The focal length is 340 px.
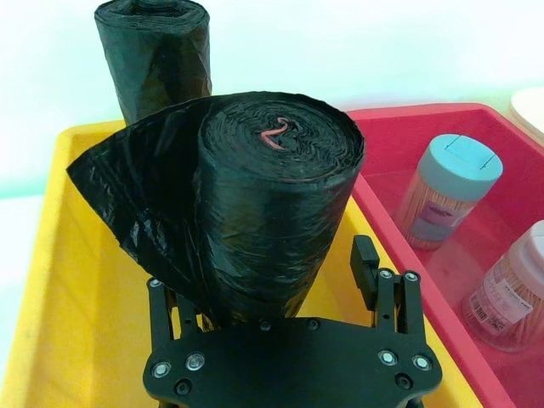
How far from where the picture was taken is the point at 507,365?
0.216 metres

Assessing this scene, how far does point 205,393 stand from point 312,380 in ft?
0.101

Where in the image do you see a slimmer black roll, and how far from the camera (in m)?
(154, 51), 0.140 m

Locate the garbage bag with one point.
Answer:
(272, 195)

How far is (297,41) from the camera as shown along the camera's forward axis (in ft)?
0.825

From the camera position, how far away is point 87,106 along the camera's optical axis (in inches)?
9.87

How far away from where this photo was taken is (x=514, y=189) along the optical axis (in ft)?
0.963

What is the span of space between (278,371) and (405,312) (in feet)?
0.206

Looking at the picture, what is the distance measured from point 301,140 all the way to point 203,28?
8.9 centimetres

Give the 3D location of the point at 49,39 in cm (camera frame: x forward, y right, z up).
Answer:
(21.1, -14.2, 10.6)

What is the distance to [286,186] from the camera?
78mm

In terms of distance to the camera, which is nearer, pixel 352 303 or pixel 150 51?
pixel 150 51

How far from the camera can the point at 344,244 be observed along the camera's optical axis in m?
0.211

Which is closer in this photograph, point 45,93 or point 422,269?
point 422,269

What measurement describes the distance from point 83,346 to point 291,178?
0.176m

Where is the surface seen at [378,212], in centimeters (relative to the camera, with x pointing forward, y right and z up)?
(20.7, 6.6, -0.4)

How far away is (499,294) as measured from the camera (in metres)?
0.205

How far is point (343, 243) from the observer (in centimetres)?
21.2

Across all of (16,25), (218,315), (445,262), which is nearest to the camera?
(218,315)

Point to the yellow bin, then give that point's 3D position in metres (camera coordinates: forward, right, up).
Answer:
[59,170], at (0.205, -0.131, 0.022)
